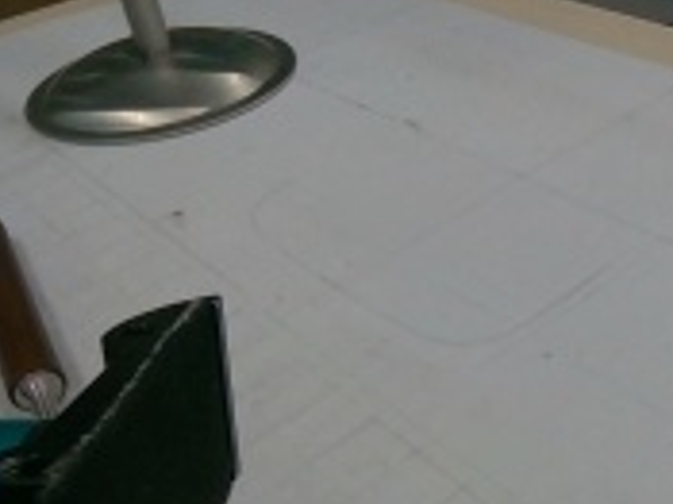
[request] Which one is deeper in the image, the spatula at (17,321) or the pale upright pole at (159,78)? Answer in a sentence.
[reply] Of the pale upright pole at (159,78) and the spatula at (17,321), the more distant from the viewpoint is the pale upright pole.
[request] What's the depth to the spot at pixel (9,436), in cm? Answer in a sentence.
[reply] The camera is separated from the spot at pixel (9,436) by 7.8 centimeters.
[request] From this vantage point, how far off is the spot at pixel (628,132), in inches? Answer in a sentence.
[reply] The distance between the lens and the spot at pixel (628,132) is 14.6 inches.
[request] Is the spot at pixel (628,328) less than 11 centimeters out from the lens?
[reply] no
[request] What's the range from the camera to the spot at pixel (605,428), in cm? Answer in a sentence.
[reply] Measured from the camera, the spot at pixel (605,428) is 23.2 centimeters away.
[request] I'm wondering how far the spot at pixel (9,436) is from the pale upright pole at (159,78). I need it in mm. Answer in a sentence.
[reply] The distance of the pale upright pole at (159,78) from the spot at pixel (9,436) is about 409 millimeters.
